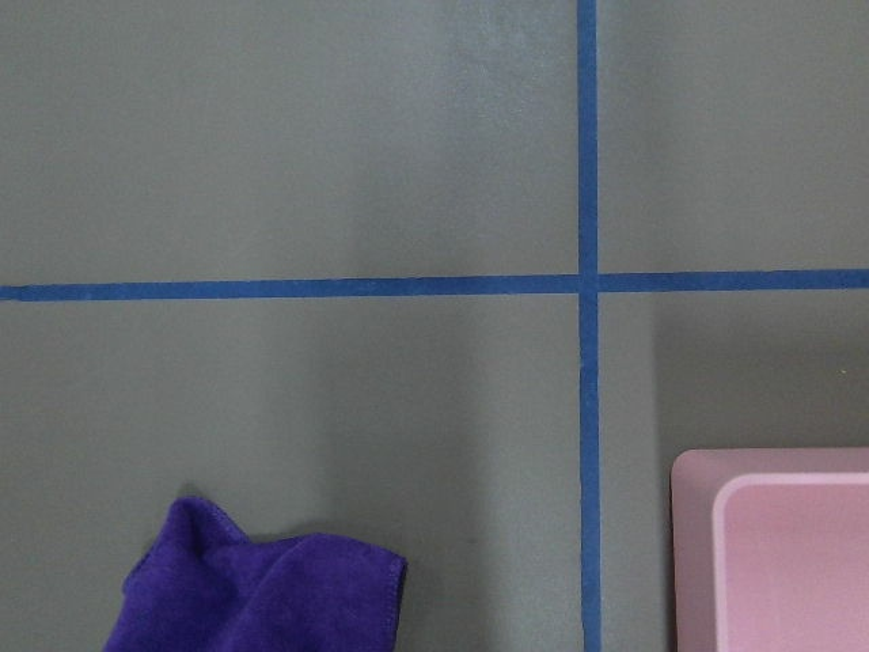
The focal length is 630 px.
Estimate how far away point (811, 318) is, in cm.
32.0
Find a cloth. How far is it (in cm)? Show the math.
Location: (209, 590)
Endpoints: (131, 574), (402, 574)
Span in pixels = 402 - 131 = 271 px
True span: about 14.3 cm
Depth = focal length * true span / span in pixels = 630 * 14.3 / 271 = 33.2 cm
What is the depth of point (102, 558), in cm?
36.7
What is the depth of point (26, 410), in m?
0.373
